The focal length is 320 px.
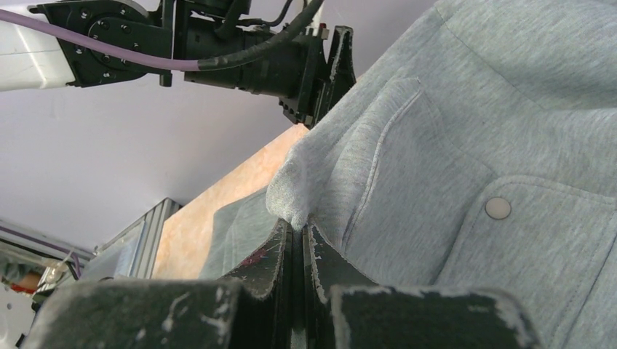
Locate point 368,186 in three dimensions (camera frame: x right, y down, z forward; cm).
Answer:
(3.3, 0.5, 17.6)

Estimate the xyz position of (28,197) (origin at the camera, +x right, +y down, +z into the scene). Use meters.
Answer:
(-0.549, 0.040, 0.607)

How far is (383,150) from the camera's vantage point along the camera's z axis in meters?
0.192

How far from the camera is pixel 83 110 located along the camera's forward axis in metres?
0.497

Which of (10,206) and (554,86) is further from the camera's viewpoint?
(10,206)

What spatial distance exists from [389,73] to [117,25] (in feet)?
0.665

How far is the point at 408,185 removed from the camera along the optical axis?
8.31 inches

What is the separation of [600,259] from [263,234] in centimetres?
28.8

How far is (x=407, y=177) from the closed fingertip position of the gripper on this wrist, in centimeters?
9.6

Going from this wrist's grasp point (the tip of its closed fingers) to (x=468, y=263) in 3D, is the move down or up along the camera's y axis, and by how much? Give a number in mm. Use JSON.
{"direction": "down", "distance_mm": 37}

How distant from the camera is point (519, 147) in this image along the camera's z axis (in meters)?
0.233

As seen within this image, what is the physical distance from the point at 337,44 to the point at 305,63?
0.034 meters

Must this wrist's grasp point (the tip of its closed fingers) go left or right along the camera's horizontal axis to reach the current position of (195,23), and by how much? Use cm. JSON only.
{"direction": "left", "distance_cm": 8.7}

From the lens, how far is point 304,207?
0.141 meters

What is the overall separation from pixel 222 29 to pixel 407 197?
199mm

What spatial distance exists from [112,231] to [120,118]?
12.77 inches

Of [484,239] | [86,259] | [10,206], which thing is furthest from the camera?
[86,259]

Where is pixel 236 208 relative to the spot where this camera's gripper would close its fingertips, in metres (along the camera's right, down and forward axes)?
(-0.097, 0.024, 0.295)

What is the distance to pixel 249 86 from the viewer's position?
0.297m

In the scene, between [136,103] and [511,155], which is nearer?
[511,155]

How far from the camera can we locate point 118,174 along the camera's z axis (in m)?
0.597

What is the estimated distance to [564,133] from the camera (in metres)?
0.220

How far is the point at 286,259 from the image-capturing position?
0.092 meters

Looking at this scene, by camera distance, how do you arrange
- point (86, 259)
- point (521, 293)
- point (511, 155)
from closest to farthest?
point (521, 293) → point (511, 155) → point (86, 259)

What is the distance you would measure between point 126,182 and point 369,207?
1.925ft

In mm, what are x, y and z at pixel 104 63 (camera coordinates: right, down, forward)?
(-157, -87, 238)

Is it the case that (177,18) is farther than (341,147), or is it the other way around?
(177,18)
